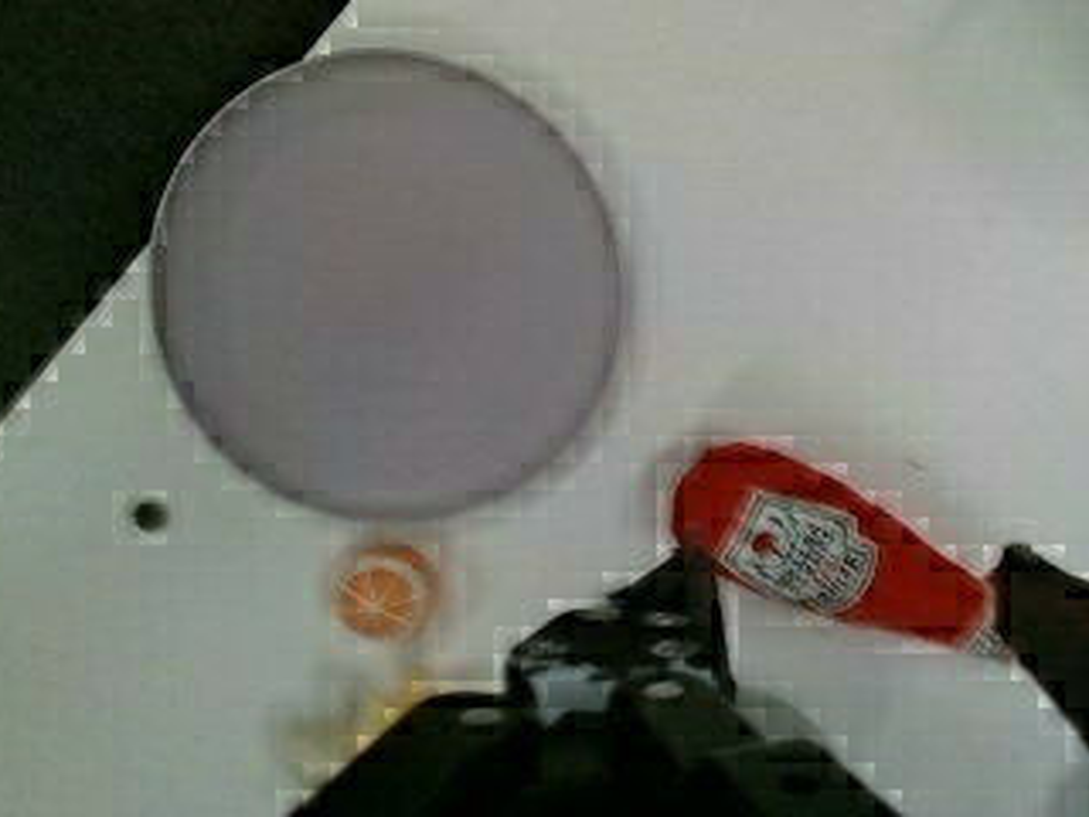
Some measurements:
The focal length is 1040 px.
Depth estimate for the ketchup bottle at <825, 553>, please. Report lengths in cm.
54.2 cm.
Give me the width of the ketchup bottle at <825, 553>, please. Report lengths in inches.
2.6 in.
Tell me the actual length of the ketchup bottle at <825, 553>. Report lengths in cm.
17.6 cm.
